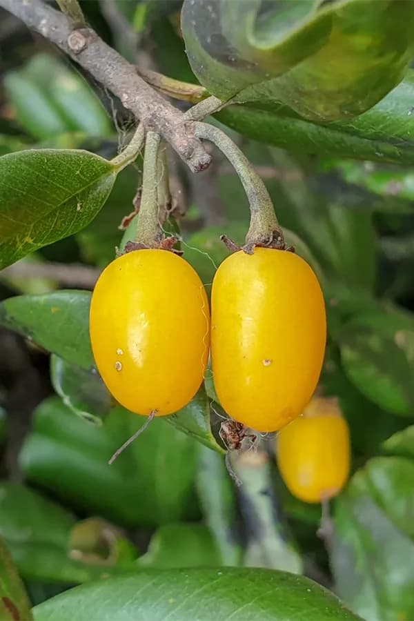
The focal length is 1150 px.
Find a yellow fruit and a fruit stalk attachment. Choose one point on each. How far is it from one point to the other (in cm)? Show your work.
Yellow fruit: pixel (266, 336), depth ≈ 13.9 cm
Fruit stalk attachment: pixel (252, 188), depth ≈ 15.0 cm
Difference in the image plane ≈ 1.9 cm
Depth difference = 15.0 - 13.9 = 1.1 cm
Distance = √(difference in the image plane² + depth difference²) = √(1.9² + 1.1²) = 2.2 cm
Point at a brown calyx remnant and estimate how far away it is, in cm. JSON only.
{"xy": [252, 245], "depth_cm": 14.4}
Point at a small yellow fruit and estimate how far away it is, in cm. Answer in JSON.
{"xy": [315, 452], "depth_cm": 22.2}
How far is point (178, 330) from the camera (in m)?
0.142
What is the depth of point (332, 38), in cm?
12.3
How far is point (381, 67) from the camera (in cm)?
12.6
